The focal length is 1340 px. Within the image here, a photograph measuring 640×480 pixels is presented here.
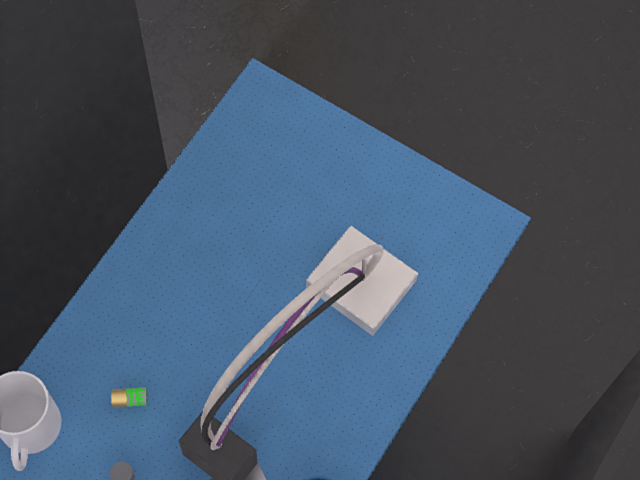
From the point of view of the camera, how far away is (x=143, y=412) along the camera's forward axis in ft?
6.393

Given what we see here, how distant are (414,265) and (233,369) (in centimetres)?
45.2

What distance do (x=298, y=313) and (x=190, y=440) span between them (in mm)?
251

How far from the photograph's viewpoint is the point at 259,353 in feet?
6.516

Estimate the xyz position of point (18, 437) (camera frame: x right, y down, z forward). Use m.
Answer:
(-0.411, 0.269, 1.832)

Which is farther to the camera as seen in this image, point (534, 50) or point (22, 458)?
point (534, 50)

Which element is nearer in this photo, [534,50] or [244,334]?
[244,334]

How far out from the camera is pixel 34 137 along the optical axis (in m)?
2.208

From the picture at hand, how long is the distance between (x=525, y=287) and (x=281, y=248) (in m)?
0.990

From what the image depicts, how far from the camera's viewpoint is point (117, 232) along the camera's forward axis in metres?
2.829

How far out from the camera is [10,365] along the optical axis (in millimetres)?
2680

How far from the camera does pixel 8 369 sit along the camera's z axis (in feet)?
8.801

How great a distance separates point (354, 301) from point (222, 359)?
21.3 cm

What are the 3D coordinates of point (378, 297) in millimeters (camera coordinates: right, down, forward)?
(86, 85, 1985)

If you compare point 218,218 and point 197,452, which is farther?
point 218,218

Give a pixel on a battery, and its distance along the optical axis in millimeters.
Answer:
(129, 397), 1930 millimeters

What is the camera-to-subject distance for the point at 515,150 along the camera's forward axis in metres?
3.020

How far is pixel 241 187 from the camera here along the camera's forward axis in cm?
208.6
